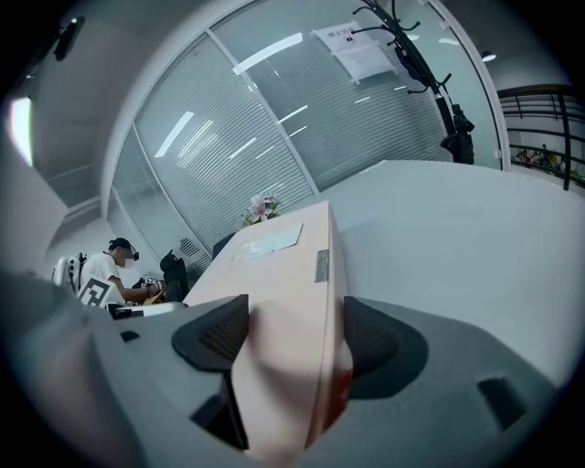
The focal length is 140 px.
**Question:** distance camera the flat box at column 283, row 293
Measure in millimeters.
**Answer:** 102

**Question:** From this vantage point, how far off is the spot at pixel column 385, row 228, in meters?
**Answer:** 0.240

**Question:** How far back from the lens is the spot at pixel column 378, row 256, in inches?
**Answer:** 7.8

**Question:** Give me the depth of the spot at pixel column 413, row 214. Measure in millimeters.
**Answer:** 221

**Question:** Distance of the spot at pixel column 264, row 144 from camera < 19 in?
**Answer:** No

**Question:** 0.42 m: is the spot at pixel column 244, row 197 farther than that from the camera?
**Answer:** Yes

